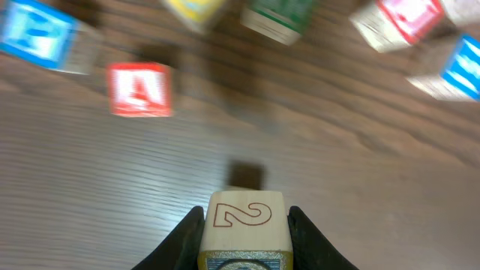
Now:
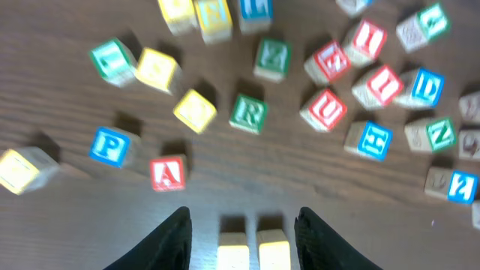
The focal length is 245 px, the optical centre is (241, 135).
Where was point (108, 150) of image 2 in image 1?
[34, 38]
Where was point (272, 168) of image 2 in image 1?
[302, 101]
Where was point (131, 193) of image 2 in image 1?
[86, 121]
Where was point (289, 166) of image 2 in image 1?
[327, 102]
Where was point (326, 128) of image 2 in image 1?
[402, 40]
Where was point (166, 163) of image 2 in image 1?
[138, 73]
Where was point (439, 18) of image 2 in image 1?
out of view
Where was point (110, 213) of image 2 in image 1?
[53, 150]
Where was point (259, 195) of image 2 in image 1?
[280, 140]
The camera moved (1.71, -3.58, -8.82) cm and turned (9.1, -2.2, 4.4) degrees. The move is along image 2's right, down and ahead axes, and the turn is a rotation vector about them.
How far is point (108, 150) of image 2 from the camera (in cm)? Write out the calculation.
Match in image 1: (34, 38)
Lens distortion: small
Without the rotation = (34, 38) rotated by (-9.1, 2.2, -4.4) degrees = (53, 97)
Disparity in x = 53 - 108 = -55 px
Pixels from centre = 53 - 241 = -188 px
Depth = (focal length × move right - pixels from centre × move ahead) / disparity = (245 × 1.71 - (-188) × (-8.82)) / (-55) = (418.95 - 1658.16) / (-55) = -1239.21 / (-55) = 22.5 cm
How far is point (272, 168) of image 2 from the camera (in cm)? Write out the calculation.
Match in image 1: (302, 101)
Lens distortion: small
Without the rotation = (302, 101) rotated by (-9.1, 2.2, -4.4) degrees = (310, 135)
Disparity in x = 310 - 272 = 38 px
Pixels from centre = 310 - 241 = 69 px
Depth = (focal length × move right - pixels from centre × move ahead) / disparity = (245 × 1.71 - 69 × (-8.82)) / 38 = (418.95 - (-608.58)) / 38 = 1027.53 / 38 = 27.0 cm
